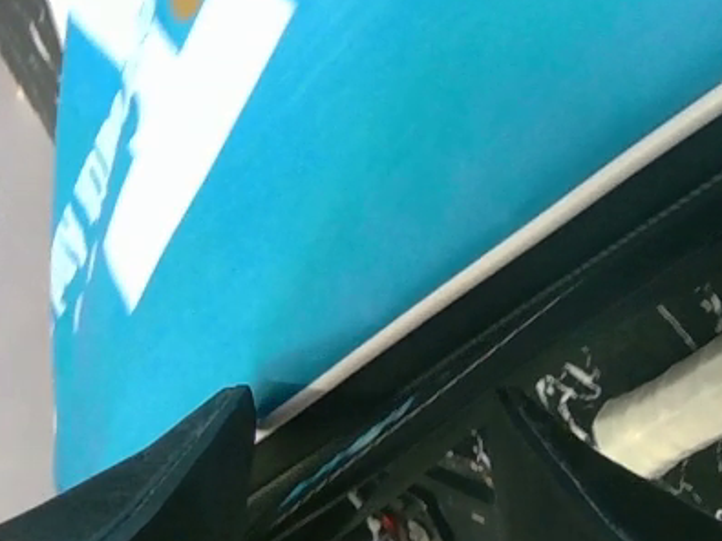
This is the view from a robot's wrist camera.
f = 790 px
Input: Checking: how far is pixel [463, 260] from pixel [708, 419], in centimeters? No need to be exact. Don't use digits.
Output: fourteen centimetres
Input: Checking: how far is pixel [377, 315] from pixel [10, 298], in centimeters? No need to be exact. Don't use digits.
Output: sixty-eight centimetres
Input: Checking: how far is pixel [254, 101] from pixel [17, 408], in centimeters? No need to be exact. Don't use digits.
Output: sixty-eight centimetres
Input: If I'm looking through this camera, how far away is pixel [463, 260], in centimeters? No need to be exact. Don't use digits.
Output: thirteen centimetres
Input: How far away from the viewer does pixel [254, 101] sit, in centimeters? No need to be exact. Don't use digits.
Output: sixteen centimetres
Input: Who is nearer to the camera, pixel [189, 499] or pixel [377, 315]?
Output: pixel [189, 499]
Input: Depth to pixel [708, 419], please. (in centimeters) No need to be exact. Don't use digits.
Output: twenty-three centimetres
